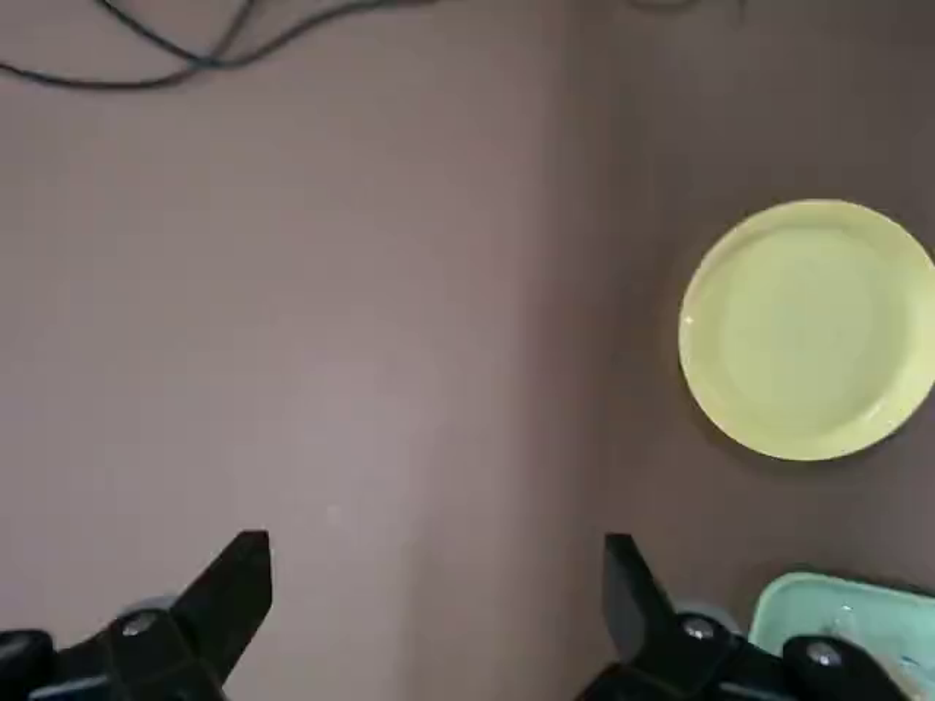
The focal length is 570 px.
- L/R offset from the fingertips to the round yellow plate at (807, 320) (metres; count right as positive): +0.25
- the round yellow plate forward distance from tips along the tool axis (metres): 0.27
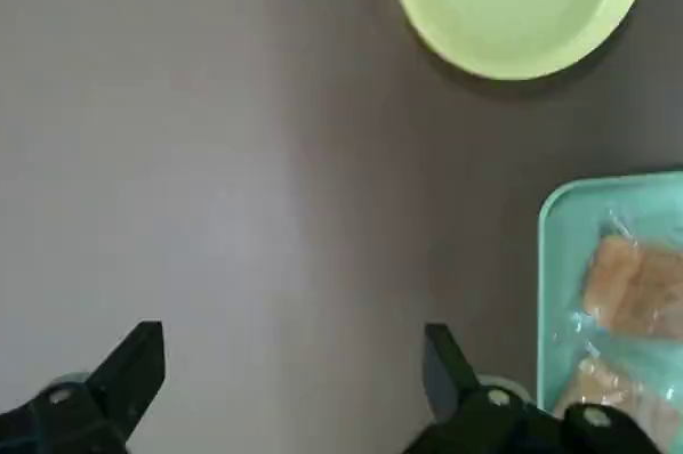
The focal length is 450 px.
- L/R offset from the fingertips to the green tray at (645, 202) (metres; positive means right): +0.28
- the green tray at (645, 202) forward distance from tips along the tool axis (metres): 0.22
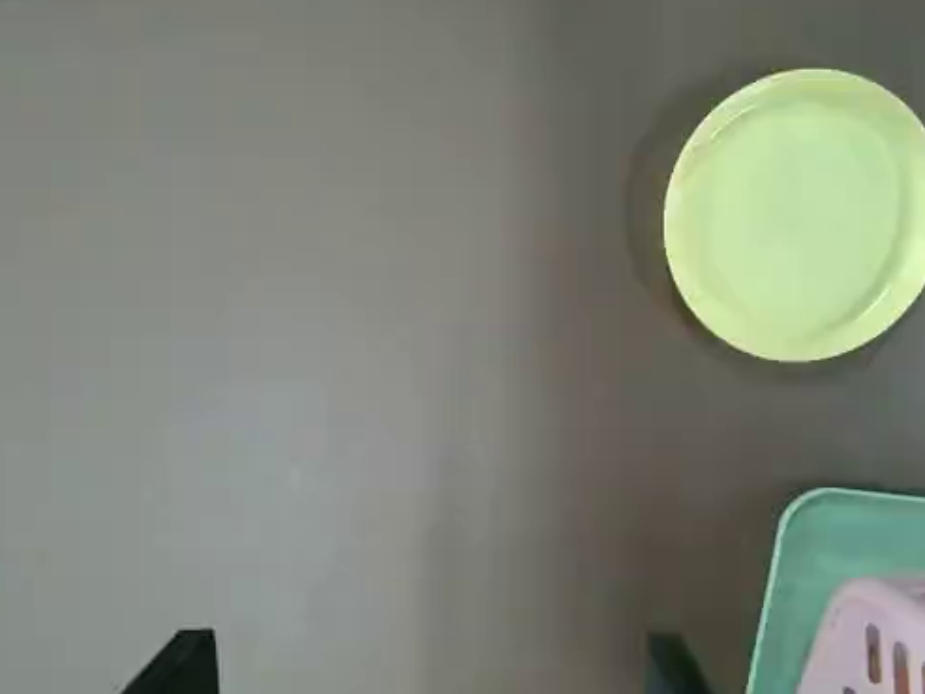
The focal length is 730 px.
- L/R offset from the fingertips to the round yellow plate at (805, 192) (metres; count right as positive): +0.22
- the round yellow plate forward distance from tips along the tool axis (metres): 0.35
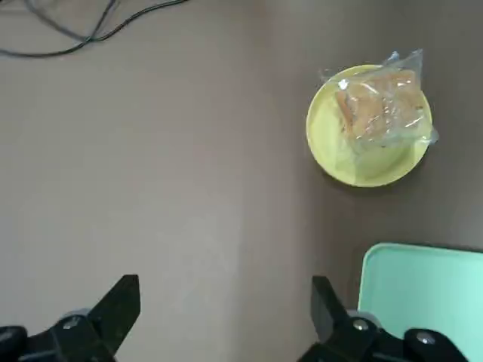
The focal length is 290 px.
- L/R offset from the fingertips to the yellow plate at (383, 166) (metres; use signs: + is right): +0.22
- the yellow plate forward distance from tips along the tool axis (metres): 0.32
